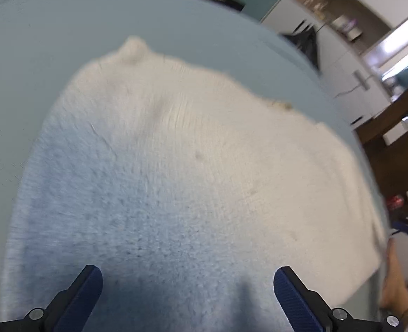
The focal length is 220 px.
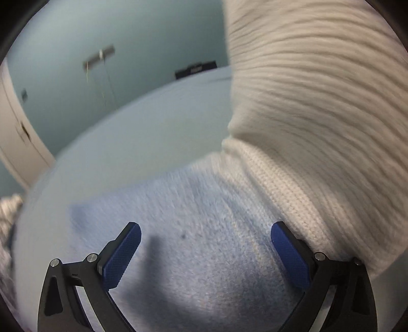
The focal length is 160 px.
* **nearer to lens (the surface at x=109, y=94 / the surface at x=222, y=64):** the surface at x=109, y=94
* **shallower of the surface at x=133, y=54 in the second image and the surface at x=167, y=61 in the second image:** the surface at x=133, y=54 in the second image
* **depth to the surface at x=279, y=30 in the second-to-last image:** 60.6 inches
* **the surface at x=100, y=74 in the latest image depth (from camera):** 43.5 inches
